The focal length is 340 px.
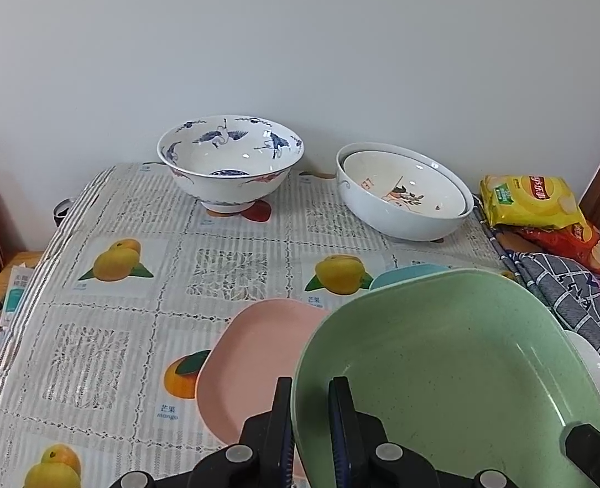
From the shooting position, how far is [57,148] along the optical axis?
46.4 cm

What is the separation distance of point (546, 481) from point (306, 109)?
0.509 m

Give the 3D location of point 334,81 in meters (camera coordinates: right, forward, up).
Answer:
(0.048, 0.463, 0.244)

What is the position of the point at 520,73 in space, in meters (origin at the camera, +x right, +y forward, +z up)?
(0.362, 0.439, 0.310)

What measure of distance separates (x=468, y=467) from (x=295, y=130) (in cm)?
48.7

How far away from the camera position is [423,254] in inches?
16.20

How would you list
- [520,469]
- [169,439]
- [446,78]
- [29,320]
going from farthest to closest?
[446,78] > [29,320] > [169,439] > [520,469]

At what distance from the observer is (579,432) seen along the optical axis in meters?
0.099

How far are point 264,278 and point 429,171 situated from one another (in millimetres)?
319

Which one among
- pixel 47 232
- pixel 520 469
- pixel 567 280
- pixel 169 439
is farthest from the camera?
pixel 47 232

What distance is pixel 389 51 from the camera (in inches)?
17.12

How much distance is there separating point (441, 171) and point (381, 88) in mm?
157

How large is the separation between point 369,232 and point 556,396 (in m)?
0.334

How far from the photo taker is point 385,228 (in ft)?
1.328

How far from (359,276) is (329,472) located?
0.279m

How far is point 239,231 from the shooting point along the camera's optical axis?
40.0cm

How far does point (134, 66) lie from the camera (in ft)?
1.362

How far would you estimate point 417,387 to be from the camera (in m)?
0.131

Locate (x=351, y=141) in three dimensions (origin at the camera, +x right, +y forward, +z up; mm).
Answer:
(79, 522, 165)

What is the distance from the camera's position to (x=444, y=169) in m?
0.487

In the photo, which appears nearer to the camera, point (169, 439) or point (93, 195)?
point (169, 439)

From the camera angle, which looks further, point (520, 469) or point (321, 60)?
point (321, 60)

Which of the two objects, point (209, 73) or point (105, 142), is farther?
point (105, 142)
